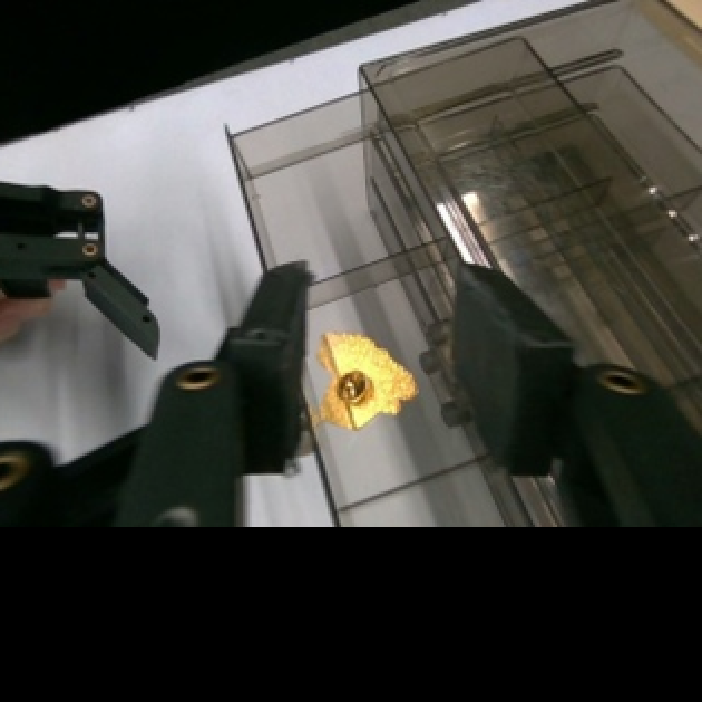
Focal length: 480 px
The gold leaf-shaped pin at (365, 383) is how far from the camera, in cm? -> 16.5 cm
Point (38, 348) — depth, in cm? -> 26.5 cm
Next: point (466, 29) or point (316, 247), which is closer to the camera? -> point (316, 247)
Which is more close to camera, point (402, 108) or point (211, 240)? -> point (402, 108)
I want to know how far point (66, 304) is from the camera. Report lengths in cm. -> 27.7 cm
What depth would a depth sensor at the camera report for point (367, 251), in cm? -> 28.1 cm
